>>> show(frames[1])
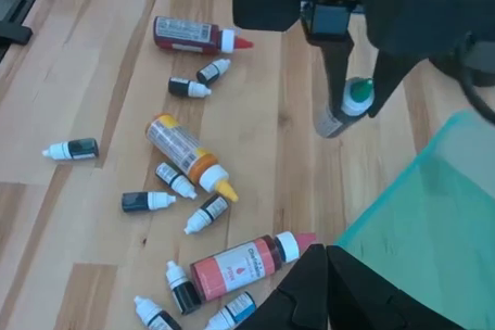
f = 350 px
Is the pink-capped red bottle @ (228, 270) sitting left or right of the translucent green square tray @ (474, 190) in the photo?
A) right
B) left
B) left
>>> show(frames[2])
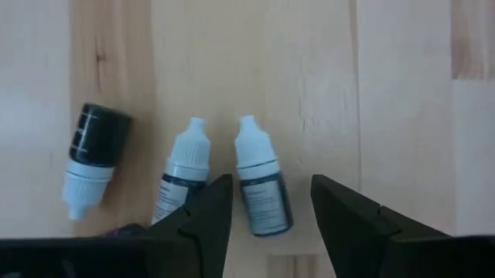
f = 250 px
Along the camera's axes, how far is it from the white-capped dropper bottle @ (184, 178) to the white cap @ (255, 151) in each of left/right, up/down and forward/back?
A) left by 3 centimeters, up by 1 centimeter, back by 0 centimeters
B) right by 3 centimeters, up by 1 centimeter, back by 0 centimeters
B) right by 3 centimeters, up by 1 centimeter, back by 0 centimeters
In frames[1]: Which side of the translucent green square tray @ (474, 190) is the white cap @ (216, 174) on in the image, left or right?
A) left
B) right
A) left
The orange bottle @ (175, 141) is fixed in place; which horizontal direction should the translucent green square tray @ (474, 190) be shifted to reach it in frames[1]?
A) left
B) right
A) left
